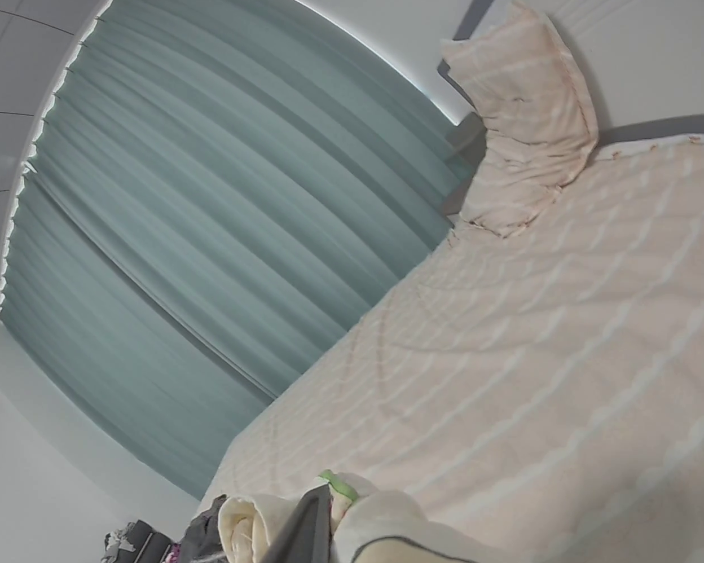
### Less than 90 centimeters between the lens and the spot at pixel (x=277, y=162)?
no

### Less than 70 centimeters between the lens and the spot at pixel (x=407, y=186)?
no

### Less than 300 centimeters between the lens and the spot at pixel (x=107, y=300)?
yes

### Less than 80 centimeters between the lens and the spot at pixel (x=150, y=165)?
no

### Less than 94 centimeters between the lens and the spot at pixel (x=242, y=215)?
no

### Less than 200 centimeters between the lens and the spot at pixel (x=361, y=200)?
yes

